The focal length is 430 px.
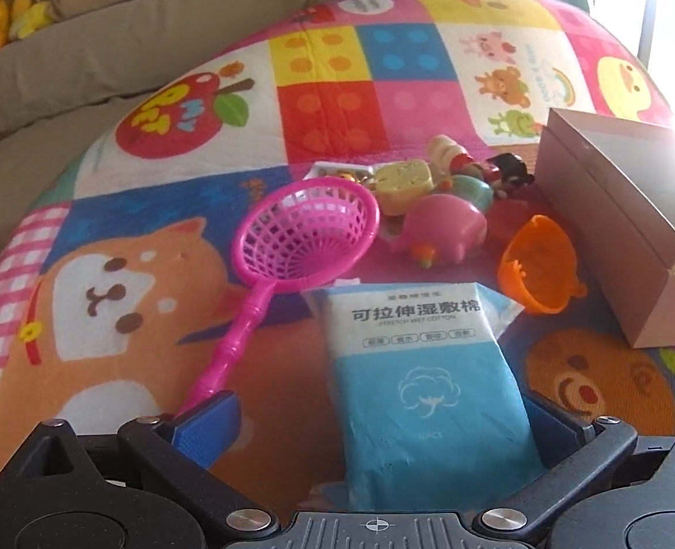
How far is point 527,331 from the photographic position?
8.03 inches

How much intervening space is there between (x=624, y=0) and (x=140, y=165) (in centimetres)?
320.2

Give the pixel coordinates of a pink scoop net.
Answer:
(304, 230)

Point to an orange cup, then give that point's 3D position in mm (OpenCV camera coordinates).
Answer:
[539, 265], at (106, -5, 212)

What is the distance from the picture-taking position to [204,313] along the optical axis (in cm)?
22.8

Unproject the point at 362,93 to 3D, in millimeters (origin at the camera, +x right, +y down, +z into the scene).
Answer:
(22, -183, 411)

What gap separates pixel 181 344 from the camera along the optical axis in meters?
0.210

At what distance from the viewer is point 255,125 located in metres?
0.383

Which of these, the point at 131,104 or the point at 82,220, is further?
the point at 131,104

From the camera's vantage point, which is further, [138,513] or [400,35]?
[400,35]

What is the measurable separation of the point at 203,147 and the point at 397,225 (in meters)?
0.199

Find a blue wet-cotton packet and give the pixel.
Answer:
(426, 369)

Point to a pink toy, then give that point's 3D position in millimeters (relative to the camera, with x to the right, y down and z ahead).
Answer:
[443,230], at (58, -24, 234)

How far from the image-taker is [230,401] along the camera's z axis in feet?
0.425

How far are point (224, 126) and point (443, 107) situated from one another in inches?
8.79

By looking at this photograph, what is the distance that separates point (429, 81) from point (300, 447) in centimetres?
40.1

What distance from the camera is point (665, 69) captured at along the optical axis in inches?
74.70

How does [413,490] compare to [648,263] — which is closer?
[413,490]

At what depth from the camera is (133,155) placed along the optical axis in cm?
35.7

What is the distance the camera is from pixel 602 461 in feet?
0.227

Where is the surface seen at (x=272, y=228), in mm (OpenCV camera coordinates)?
(-36, -25, 235)
